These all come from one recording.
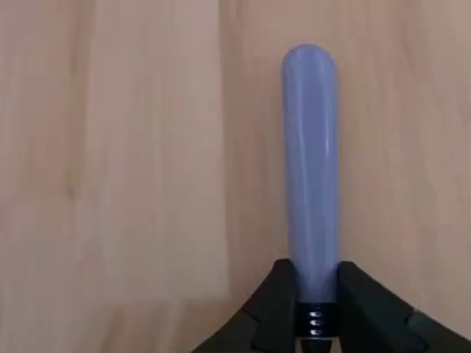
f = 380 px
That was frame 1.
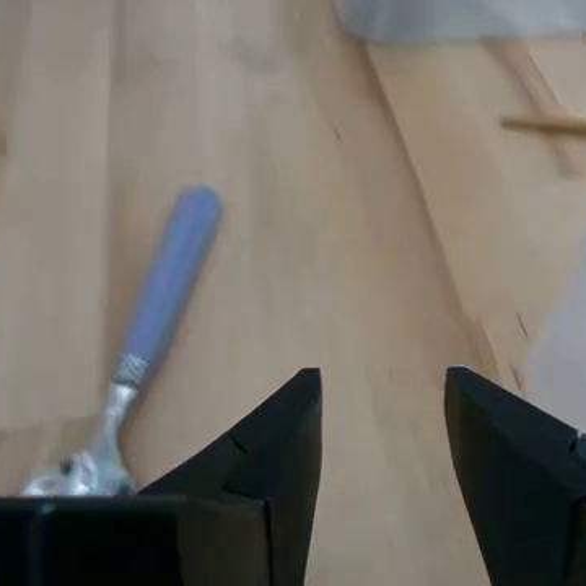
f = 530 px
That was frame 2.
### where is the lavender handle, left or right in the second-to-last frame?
right

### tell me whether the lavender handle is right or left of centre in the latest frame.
left

